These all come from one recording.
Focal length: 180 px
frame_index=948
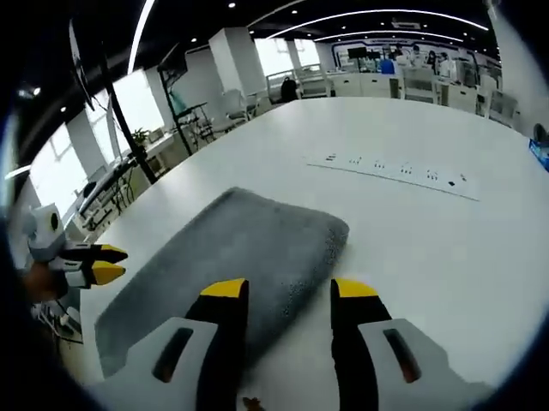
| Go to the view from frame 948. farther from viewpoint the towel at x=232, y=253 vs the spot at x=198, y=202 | the spot at x=198, y=202 |
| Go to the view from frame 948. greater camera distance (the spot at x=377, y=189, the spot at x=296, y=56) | the spot at x=296, y=56 |
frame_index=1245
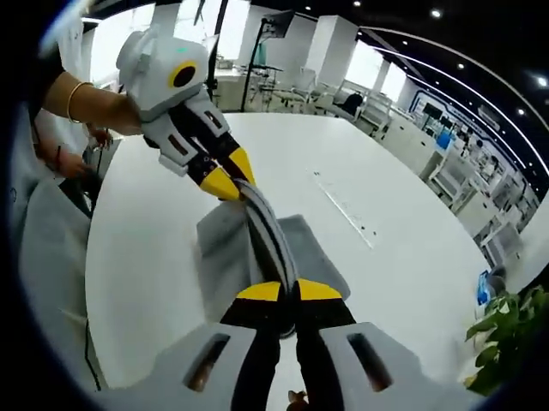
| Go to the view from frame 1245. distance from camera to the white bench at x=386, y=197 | 49.9 centimetres |
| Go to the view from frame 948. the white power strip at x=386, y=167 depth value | 23.8 centimetres |
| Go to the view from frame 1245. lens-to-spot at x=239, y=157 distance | 18.6 centimetres |
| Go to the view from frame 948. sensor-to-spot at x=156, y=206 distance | 34.4 centimetres |
